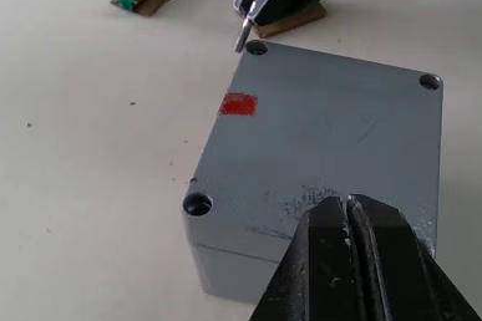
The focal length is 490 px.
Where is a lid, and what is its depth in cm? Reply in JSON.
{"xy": [323, 132], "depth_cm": 15.9}
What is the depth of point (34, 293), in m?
0.177
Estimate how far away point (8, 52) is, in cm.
24.5
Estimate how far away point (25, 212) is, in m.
0.196
